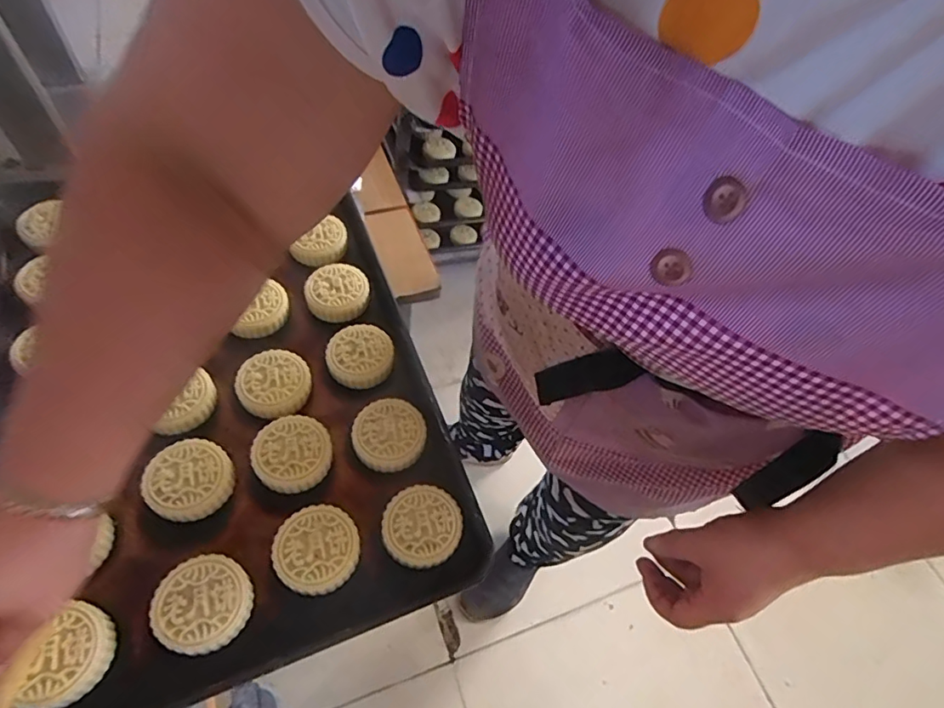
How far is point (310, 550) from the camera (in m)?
0.450
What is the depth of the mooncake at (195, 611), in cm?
42.6
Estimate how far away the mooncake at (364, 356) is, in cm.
57.3
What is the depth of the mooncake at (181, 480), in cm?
47.9
